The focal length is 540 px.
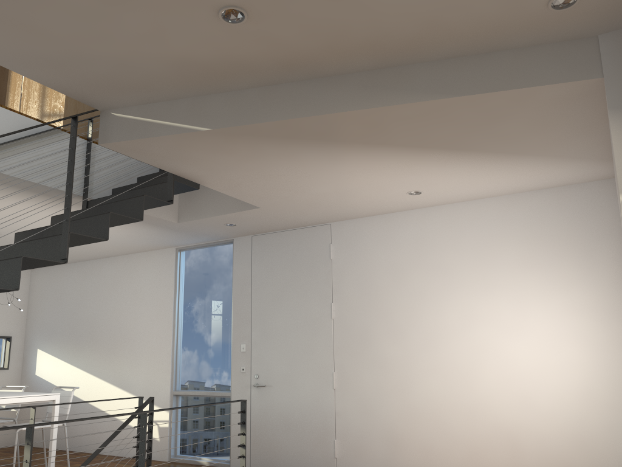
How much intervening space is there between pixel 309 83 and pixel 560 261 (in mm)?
2306

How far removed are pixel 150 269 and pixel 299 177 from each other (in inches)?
117

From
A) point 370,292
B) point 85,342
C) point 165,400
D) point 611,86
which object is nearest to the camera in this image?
point 611,86

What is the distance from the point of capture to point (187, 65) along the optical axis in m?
2.64

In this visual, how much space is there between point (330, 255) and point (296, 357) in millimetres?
964

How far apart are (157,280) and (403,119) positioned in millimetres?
3915

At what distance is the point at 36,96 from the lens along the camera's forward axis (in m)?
3.86

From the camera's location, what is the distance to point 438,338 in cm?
422

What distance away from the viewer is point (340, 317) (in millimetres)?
4692

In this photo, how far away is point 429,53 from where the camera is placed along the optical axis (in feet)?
8.43

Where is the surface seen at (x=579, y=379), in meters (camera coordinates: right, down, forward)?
(1.84, 0.90, 3.69)

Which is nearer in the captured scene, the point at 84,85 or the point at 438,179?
the point at 84,85

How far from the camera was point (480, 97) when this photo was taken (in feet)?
8.45

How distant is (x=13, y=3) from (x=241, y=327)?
140 inches

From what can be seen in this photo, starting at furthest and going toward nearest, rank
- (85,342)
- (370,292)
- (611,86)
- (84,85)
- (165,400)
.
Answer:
1. (85,342)
2. (165,400)
3. (370,292)
4. (84,85)
5. (611,86)

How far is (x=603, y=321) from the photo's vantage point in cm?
367

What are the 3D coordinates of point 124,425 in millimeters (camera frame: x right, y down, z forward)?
(-1404, 1339, 4047)

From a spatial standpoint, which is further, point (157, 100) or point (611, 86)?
point (157, 100)

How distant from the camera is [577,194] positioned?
3884mm

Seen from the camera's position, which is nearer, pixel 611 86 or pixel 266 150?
pixel 611 86

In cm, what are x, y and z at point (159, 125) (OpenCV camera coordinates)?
(-84, -67, 298)

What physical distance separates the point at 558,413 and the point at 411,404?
1062 mm

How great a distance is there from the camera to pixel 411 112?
272 cm
